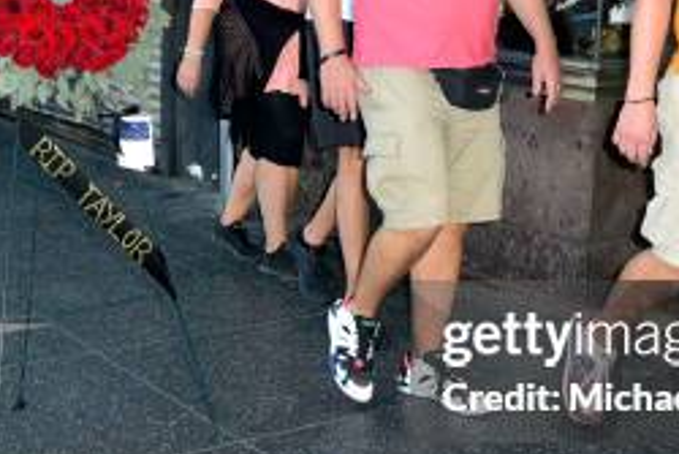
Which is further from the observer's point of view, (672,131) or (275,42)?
(275,42)

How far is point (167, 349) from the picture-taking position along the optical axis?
475cm

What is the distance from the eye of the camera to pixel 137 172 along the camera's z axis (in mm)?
7949

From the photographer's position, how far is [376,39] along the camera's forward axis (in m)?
3.88

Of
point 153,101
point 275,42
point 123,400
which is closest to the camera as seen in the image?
point 123,400

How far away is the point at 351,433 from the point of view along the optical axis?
4041 millimetres

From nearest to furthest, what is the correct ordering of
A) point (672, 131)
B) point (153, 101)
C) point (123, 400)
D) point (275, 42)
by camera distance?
point (672, 131) → point (123, 400) → point (275, 42) → point (153, 101)

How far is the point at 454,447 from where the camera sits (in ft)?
13.0

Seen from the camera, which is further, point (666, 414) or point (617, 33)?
point (617, 33)

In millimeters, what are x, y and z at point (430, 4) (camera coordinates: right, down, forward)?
(262, -644, 3790)

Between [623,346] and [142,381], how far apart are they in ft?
5.18

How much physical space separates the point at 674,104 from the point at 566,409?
42.3 inches

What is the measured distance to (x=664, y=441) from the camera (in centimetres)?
405

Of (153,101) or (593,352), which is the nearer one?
(593,352)

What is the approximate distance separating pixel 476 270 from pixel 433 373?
59.3 inches

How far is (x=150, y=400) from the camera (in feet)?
14.0

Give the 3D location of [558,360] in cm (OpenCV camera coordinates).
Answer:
(77, 47, 471)

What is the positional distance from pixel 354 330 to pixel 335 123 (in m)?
0.67

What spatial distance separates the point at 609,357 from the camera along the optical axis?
4041 mm

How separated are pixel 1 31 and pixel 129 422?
129 cm

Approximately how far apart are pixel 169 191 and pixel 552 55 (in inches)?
149

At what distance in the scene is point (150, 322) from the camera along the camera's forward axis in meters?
5.06

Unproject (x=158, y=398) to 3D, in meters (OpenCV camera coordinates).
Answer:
(-0.59, 0.56, 4.29)
